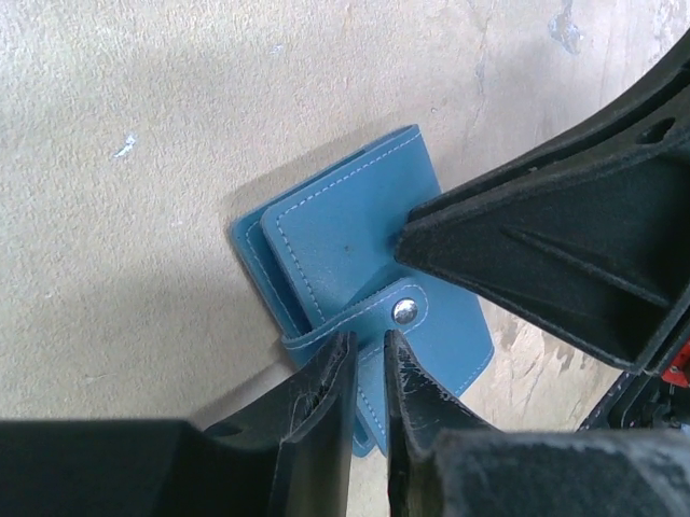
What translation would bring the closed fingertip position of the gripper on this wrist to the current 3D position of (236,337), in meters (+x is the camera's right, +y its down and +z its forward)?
(-0.041, -0.002, 0.000)

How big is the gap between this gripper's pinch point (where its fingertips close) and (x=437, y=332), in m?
0.038

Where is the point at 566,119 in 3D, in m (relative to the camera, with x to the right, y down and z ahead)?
(0.126, -0.079, 0.251)

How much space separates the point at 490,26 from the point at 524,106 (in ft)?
0.142

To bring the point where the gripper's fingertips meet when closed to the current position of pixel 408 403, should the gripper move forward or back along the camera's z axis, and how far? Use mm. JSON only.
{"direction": "back", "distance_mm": 63}

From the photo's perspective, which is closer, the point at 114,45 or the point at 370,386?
the point at 114,45

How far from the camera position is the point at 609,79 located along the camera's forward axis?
0.278 m

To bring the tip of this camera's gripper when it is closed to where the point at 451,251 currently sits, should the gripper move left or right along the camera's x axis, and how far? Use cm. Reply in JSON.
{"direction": "right", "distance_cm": 2.5}

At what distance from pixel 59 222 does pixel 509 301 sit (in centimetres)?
12.2

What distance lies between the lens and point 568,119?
25.2 cm

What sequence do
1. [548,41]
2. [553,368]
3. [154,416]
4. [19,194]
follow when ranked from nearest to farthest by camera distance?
[19,194]
[154,416]
[548,41]
[553,368]

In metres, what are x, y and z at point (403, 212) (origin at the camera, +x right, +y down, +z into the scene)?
(0.021, -0.016, 0.163)

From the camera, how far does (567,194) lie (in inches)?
4.65

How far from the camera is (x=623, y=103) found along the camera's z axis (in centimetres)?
12.6

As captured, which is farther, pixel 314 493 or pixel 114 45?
pixel 114 45

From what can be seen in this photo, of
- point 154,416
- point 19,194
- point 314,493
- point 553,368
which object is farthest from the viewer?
point 553,368

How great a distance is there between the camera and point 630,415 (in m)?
0.323

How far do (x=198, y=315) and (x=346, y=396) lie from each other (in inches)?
2.08

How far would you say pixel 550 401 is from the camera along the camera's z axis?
10.59 inches

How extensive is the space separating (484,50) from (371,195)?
104 mm

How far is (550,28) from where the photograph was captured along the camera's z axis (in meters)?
0.234

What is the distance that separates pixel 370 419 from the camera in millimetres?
158

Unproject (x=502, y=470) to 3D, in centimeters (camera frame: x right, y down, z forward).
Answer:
(1.1, 1.4, 3.0)

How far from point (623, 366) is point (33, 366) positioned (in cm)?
15.4

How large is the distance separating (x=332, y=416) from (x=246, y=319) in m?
0.067

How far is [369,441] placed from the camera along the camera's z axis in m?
0.165

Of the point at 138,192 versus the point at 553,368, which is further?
the point at 553,368
